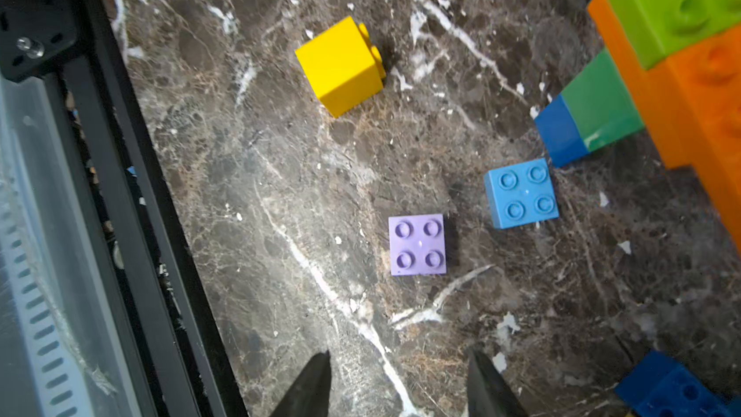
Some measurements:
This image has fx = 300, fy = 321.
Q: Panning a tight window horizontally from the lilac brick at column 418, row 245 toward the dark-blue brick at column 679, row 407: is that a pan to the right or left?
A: right
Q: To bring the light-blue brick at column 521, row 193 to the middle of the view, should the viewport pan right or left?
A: right
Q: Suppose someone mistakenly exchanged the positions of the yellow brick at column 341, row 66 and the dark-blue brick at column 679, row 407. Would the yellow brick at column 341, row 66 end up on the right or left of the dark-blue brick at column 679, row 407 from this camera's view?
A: right
